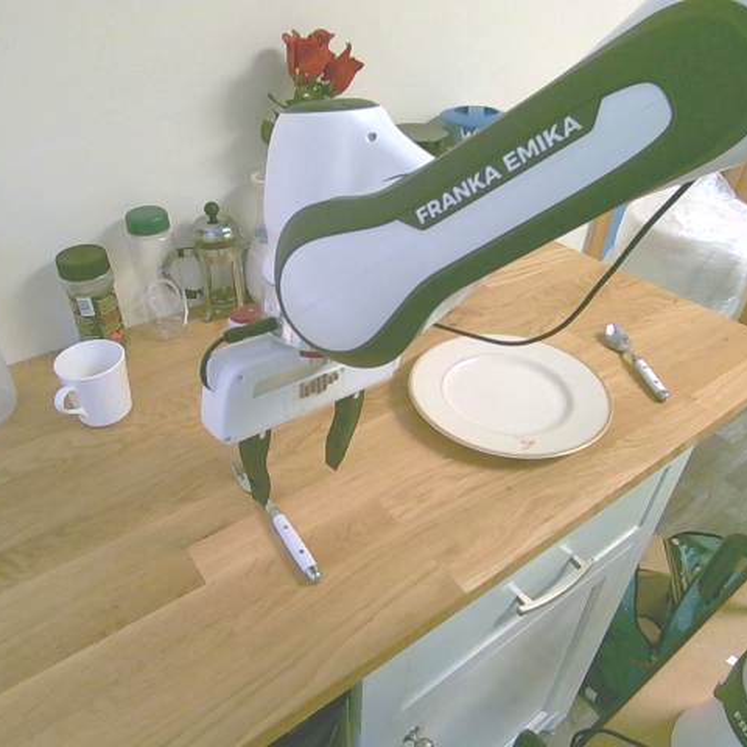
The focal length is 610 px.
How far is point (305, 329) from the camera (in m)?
0.354
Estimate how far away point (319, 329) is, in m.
0.346
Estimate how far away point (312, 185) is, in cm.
41.6
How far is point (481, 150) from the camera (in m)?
0.280
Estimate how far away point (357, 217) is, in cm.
32.0
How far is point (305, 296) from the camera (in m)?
0.341
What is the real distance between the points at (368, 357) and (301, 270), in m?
0.062
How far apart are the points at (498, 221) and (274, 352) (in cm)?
23.8
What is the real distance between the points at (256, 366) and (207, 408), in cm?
5.6
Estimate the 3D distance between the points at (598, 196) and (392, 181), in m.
0.169
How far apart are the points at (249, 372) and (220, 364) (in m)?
0.023
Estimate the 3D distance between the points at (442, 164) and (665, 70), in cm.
9.6
